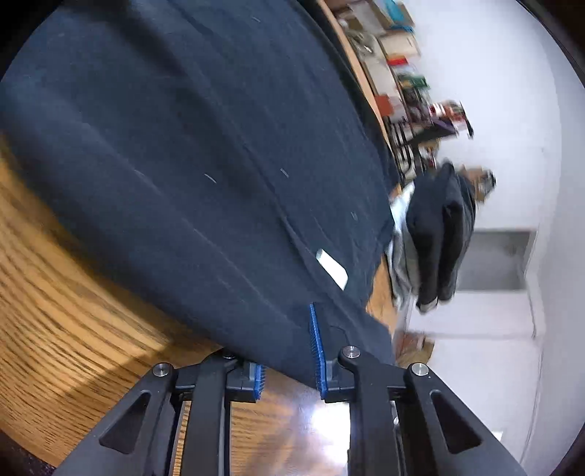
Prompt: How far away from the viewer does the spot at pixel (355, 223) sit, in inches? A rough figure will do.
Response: 8 inches

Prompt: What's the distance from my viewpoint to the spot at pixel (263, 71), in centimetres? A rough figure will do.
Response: 11 centimetres

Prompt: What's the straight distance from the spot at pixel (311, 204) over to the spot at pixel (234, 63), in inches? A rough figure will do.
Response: 4 inches

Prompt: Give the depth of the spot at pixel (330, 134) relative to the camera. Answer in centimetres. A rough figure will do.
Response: 18 centimetres

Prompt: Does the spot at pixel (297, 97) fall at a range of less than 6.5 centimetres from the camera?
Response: No

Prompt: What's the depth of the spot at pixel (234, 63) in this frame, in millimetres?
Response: 91 millimetres

